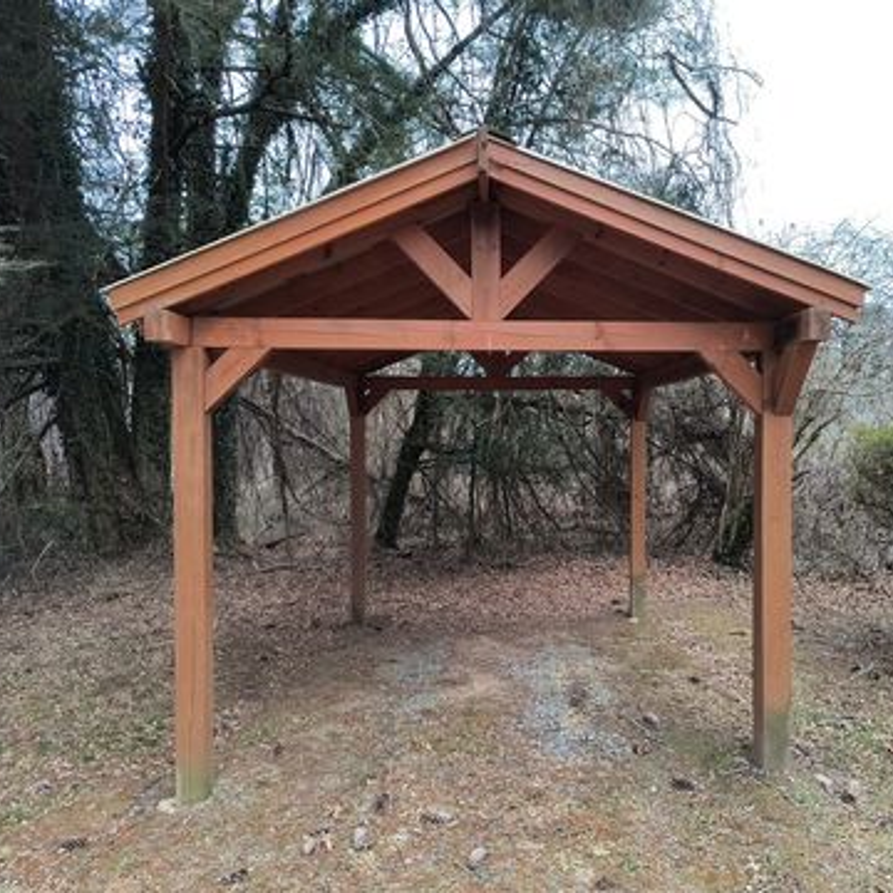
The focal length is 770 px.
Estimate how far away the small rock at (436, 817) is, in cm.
315.4
